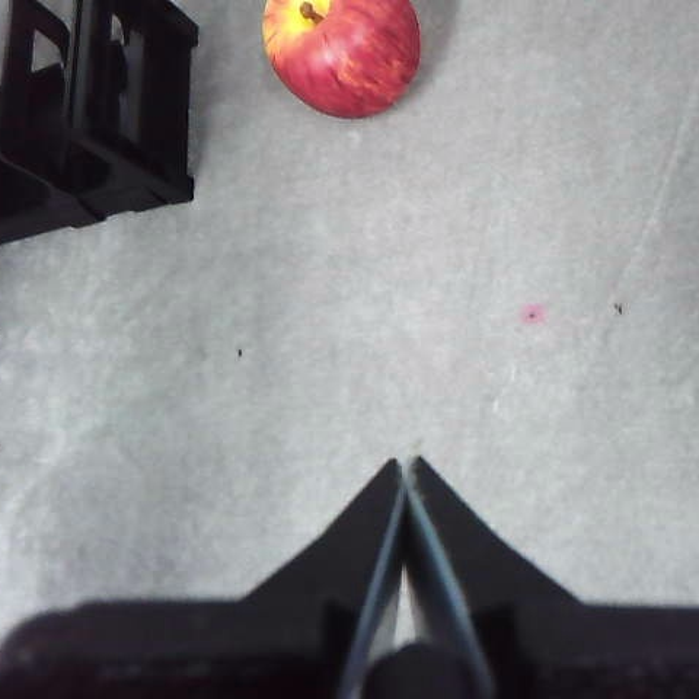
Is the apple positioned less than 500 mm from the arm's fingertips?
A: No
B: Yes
B

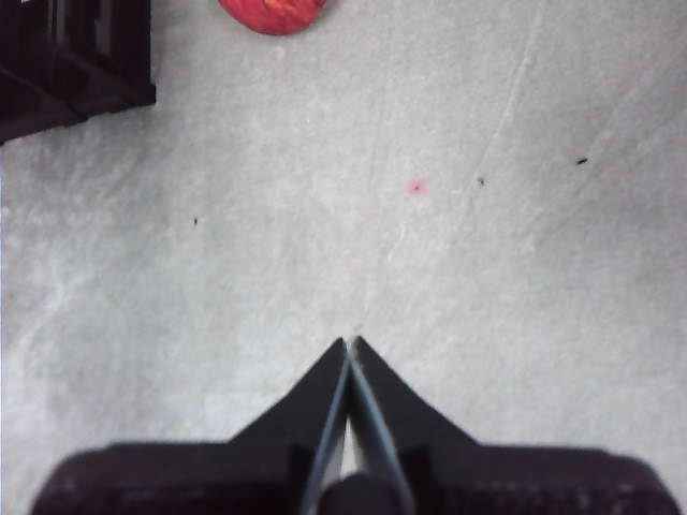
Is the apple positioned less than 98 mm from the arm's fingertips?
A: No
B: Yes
A

